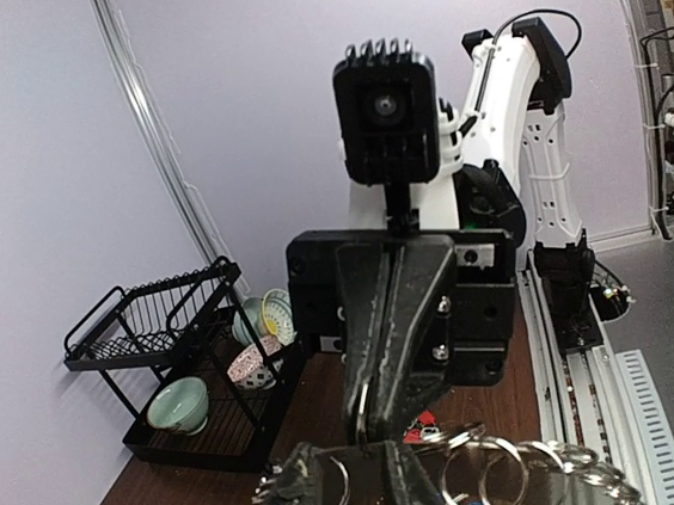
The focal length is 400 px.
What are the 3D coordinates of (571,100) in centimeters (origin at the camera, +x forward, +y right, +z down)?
(60.3, 42.0, -27.4)

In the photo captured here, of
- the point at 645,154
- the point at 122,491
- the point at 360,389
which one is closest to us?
the point at 360,389

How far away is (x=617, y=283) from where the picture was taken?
1.865 ft

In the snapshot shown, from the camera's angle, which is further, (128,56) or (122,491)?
(128,56)

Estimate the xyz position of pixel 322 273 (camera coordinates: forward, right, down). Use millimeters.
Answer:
(171, -6, 9)

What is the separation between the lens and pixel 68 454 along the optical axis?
525 millimetres

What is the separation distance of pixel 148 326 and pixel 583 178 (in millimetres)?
896

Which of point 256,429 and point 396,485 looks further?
point 256,429

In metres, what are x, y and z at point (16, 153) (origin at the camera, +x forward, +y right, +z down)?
(0.546, -0.572, -0.175)

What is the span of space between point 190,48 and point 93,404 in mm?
738

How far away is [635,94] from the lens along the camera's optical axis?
21.84 inches

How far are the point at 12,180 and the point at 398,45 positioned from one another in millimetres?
718

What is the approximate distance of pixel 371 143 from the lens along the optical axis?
14.2 centimetres

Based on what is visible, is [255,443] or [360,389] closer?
[360,389]

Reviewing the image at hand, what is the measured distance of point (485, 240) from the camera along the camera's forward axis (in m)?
0.165

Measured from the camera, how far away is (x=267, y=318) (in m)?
0.770

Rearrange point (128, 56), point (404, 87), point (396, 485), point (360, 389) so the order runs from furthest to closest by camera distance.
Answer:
point (128, 56)
point (404, 87)
point (360, 389)
point (396, 485)

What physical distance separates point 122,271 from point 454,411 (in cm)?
66.9

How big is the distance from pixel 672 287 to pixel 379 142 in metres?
0.653

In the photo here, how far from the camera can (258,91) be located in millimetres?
766

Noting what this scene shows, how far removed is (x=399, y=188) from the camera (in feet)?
0.542

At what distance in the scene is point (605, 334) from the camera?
0.496m

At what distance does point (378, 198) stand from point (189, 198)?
2.777ft
